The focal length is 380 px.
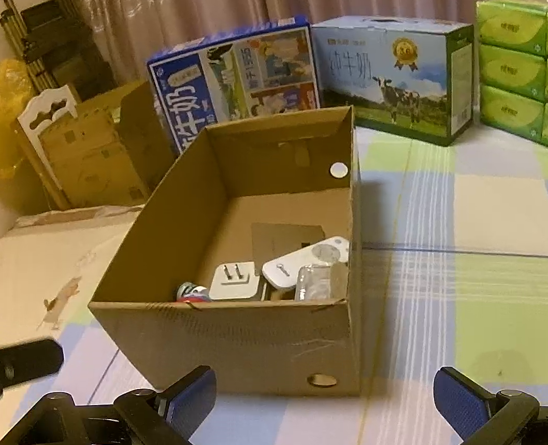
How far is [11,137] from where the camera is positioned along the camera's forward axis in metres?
1.25

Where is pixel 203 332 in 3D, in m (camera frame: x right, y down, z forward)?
(-0.053, 0.080, 0.275)

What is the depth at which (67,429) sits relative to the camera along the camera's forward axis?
6.4cm

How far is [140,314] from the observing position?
0.908 ft

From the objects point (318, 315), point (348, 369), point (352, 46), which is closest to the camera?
point (318, 315)

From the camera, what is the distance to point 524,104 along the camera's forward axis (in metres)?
0.55

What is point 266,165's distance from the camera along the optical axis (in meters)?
0.56

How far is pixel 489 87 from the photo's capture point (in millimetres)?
589

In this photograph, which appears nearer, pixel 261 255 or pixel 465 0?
pixel 261 255

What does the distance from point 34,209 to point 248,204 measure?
1433 mm

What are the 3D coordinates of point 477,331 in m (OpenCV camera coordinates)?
(0.194, 0.101, 0.324)

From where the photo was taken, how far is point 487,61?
56.6 cm

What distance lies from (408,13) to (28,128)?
1.50 meters

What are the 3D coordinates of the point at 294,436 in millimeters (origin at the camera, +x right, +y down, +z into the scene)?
(13, 177, 288)

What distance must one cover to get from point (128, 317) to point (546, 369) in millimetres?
365

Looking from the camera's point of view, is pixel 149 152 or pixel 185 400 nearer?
pixel 185 400

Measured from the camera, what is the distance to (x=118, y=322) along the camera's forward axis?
28.9cm

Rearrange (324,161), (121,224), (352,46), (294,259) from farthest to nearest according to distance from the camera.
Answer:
(121,224) > (352,46) > (324,161) > (294,259)

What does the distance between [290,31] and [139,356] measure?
517mm

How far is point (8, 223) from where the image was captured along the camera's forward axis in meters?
1.48

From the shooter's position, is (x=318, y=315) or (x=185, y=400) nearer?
(x=185, y=400)

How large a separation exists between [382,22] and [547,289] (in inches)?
20.21

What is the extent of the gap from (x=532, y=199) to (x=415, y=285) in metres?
0.24
